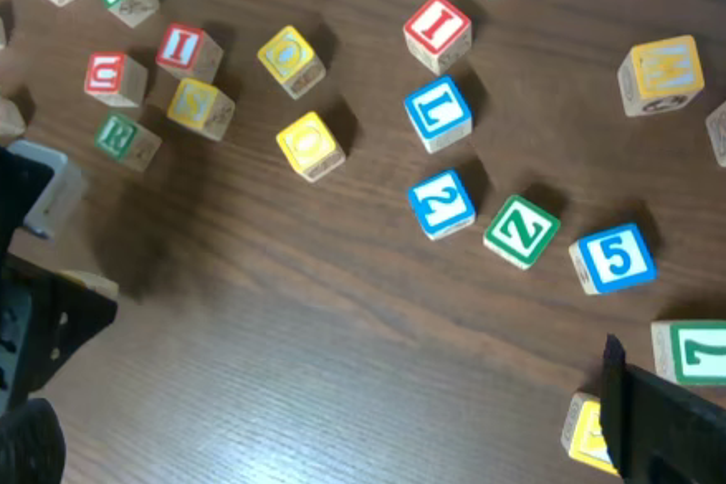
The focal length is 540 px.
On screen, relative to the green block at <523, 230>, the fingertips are lower.
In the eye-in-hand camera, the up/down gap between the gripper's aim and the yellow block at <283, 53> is 31 mm up.
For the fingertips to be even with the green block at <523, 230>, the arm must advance 193 mm.
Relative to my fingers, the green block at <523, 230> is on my right.
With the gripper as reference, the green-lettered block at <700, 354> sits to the right.
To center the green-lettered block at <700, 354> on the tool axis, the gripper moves 188 mm right and 92 mm down.
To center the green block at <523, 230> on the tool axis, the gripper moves 112 mm right and 49 mm down.
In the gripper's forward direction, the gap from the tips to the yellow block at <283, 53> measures 290 mm.
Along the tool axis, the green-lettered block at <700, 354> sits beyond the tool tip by 141 mm.
